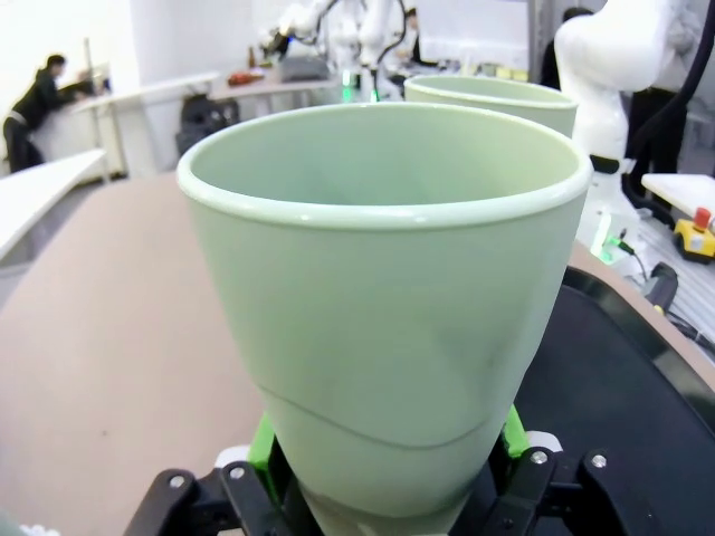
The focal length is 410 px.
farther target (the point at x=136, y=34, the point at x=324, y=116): point at x=136, y=34
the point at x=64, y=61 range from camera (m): 2.72
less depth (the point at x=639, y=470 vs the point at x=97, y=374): point at x=639, y=470
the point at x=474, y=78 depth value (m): 0.20
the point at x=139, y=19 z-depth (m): 2.64
